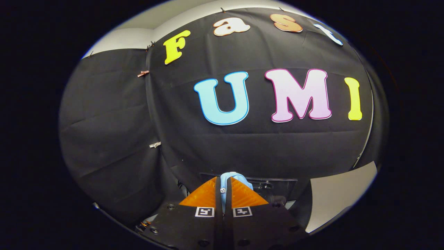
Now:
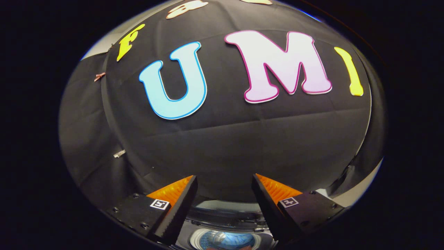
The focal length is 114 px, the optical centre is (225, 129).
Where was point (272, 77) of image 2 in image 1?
[290, 107]
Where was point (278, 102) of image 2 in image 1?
[292, 123]
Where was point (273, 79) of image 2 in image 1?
[291, 108]
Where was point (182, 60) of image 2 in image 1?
[234, 84]
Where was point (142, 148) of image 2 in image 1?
[182, 142]
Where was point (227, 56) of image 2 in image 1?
[264, 87]
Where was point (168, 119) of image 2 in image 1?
[216, 124]
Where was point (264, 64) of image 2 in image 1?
[287, 97]
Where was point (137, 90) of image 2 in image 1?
[188, 95]
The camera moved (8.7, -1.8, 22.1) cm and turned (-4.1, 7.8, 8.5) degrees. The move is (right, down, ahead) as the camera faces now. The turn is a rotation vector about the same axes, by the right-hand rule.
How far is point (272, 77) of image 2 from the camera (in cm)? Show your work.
Same point in image 1: (290, 107)
Lens distortion: too large to triangulate
Depth ~ 32.0 cm
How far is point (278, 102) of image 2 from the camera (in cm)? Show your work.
Same point in image 1: (292, 123)
Lens distortion: too large to triangulate
Depth ~ 35.0 cm
